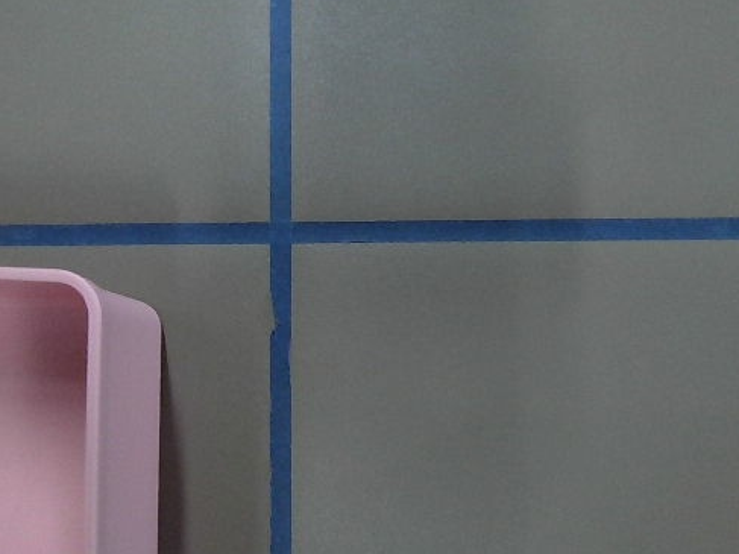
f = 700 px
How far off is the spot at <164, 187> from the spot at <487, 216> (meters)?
0.153 meters
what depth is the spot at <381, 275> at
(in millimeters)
330 millimeters
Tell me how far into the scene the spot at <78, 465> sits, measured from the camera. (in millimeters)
319 millimeters
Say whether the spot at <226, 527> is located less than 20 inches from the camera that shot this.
yes
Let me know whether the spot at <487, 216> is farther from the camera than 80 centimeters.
no
